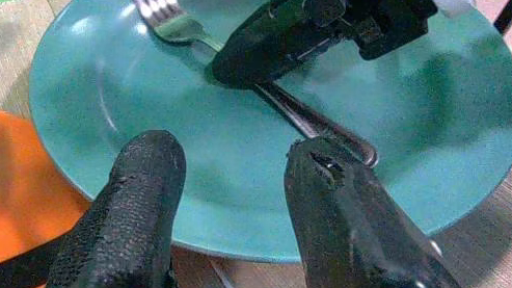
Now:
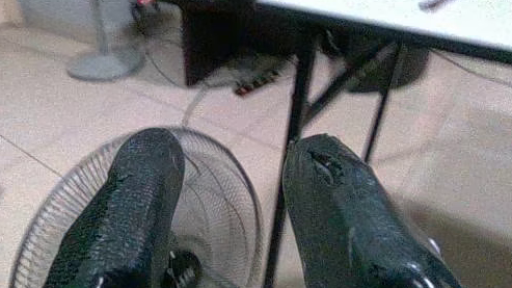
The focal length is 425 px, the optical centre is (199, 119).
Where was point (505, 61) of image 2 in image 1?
out of view
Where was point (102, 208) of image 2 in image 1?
on the gripper
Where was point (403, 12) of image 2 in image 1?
out of view
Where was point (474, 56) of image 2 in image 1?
out of view
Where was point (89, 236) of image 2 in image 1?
on the gripper
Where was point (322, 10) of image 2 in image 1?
out of view
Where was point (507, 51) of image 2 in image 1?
out of view
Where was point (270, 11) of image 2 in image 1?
out of view
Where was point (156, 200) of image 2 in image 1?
on the gripper
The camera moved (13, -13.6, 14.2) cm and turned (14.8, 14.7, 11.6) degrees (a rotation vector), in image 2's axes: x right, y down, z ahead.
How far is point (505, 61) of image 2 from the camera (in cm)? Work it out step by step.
Same point in image 1: out of view, so can't triangulate
Depth by eye ~ 42.6 cm
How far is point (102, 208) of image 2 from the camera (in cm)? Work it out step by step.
Same point in image 1: it moves with the camera, so can't triangulate
Depth by eye ~ 6.8 cm
